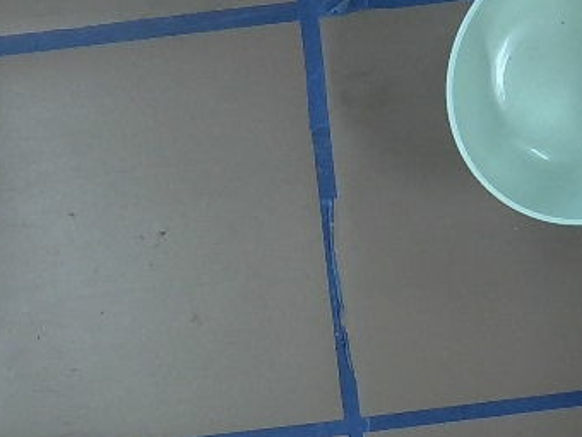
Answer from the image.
What's the distance to the spot at pixel x=53, y=125 from the camera position?
A: 20.1 cm
B: 29.4 cm
C: 43.1 cm
C
How far away does the spot at pixel x=413, y=57 sit from the point where this was shot?
A: 41.9 cm
B: 5.8 cm
C: 11.3 cm
D: 21.7 cm
A
Looking at this photo, what's the depth of the spot at pixel x=449, y=309?
A: 63.9 cm
B: 90.5 cm
C: 128.0 cm
D: 45.2 cm
D
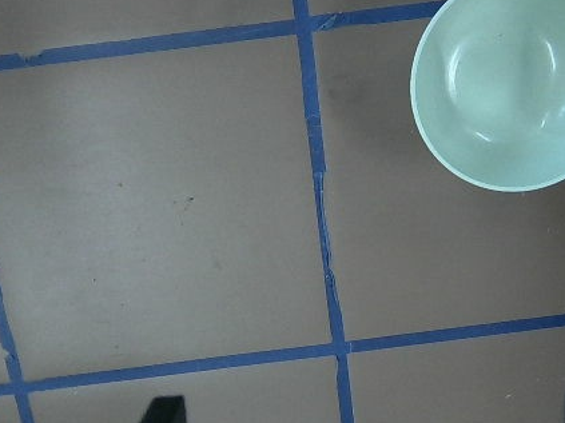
What's the distance to the spot at pixel x=178, y=51 from the camera position?
A: 26.1 cm
B: 41.9 cm
B
How far away does the spot at pixel x=289, y=206 sit from the point where this was shot?
A: 70.9 cm
B: 44.7 cm
B
Looking at this photo, what's the depth of the spot at pixel x=302, y=316?
A: 47.1 cm
B: 23.0 cm
A
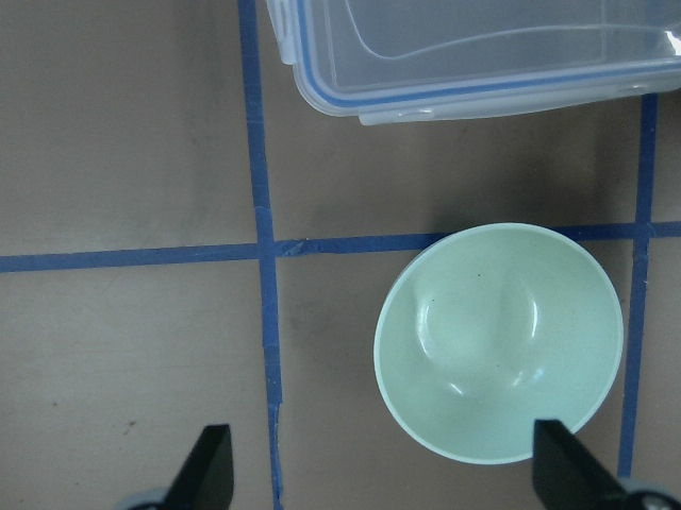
What's the distance to the spot at pixel x=37, y=116 from the camera position?
A: 56.3 cm
B: 28.4 cm
B
How far away does the spot at pixel x=312, y=434 sit from the point where this was shot?
A: 22.0 cm
B: 9.9 cm
C: 14.7 cm
D: 32.8 cm
D
Looking at this photo, what's the depth of the spot at pixel x=118, y=370?
A: 52.2 cm
B: 86.7 cm
C: 31.4 cm
C
